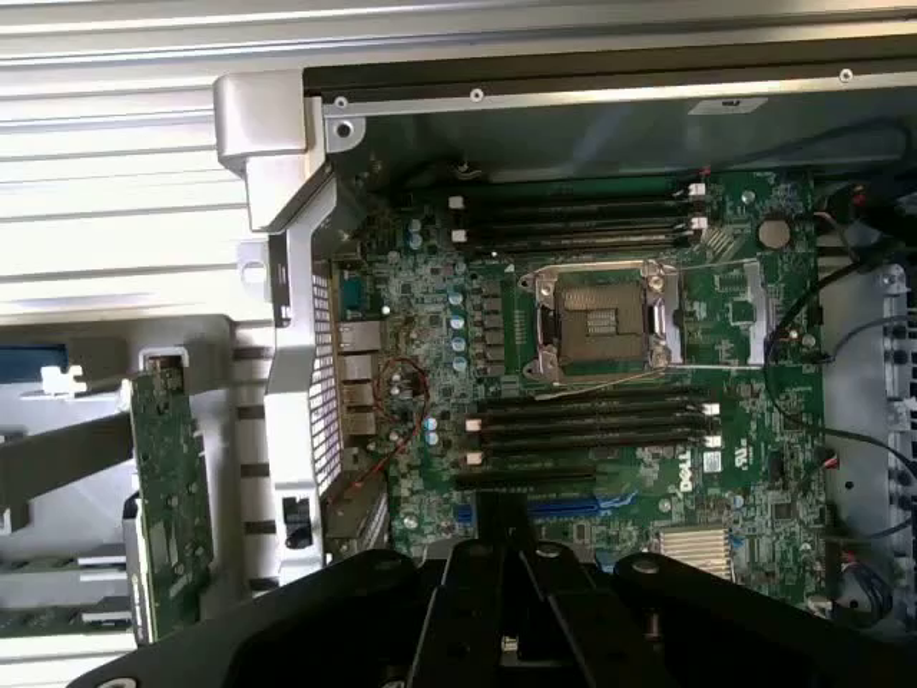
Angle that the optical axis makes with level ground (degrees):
88 deg
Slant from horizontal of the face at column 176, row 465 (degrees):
88 deg
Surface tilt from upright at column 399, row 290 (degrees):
88 deg
